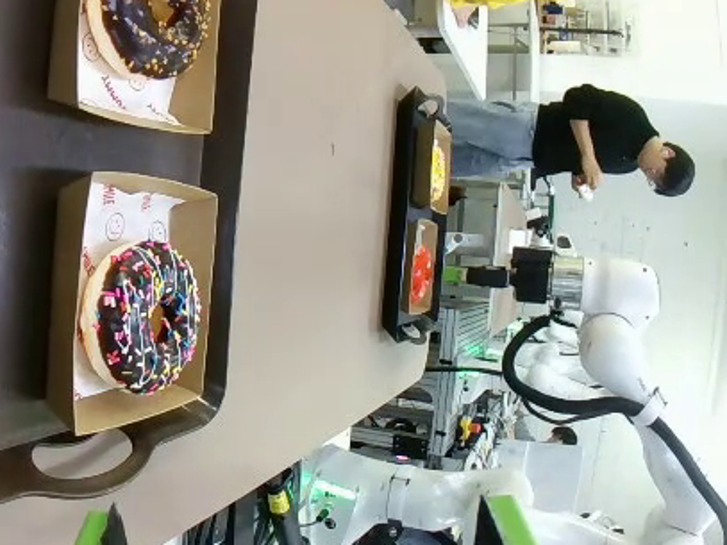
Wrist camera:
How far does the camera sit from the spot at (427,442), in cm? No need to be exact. The camera is 280 cm from the spot at (427,442).
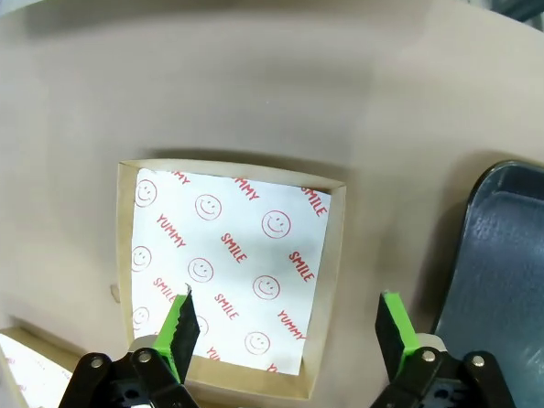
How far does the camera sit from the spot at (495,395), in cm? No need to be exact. The camera is 6 cm from the spot at (495,395).
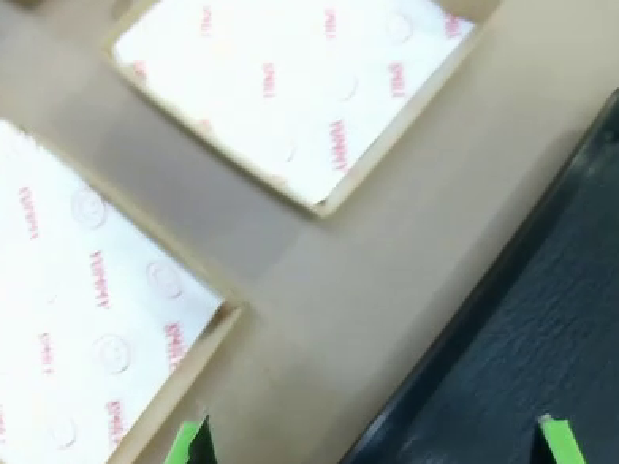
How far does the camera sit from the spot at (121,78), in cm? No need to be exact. The camera is 27 cm from the spot at (121,78).
